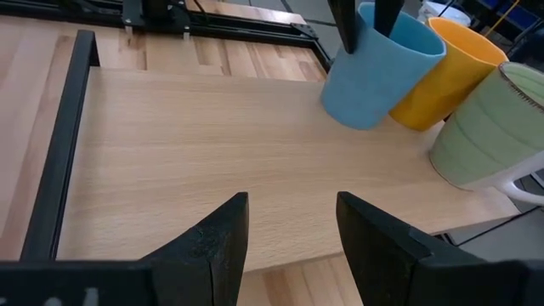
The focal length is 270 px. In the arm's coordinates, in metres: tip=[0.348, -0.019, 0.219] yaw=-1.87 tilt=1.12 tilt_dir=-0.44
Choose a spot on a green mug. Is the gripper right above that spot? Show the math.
Green mug: at (488, 147)
Where the gripper would land: (249, 274)
Error right in the picture ≈ 0.192 m
Error up in the picture ≈ 0.102 m
Picture right, in the arm's axes = (cos(yaw), sin(yaw)) = (cos(-1.87), sin(-1.87)) = (-0.295, -0.956)
Picture up, in the arm's axes = (-sin(yaw), cos(yaw)) = (0.956, -0.295)
Move = error right × picture right + error up × picture up = 0.192 × (-0.295, -0.956) + 0.102 × (0.956, -0.295) = (0.041, -0.214) m
New position = tip + move = (0.348, -0.019) + (0.041, -0.214) = (0.389, -0.233) m
Length of the move = √(0.041² + (-0.214)²) = 0.218 m
Lined up (within 0.02 m)? 0.218 ≥ 0.02, so no
